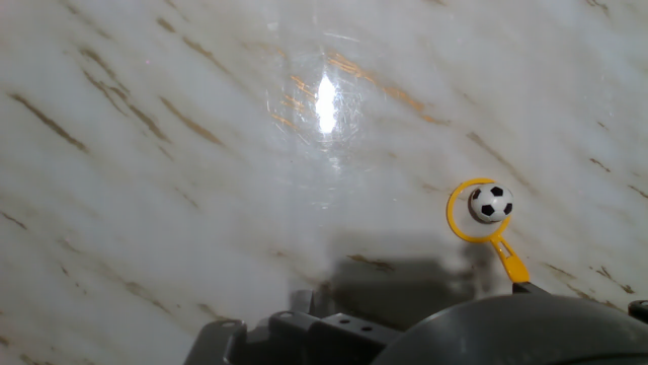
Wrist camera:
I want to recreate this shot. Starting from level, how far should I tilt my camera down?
roughly 89°

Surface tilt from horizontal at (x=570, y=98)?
roughly 0°

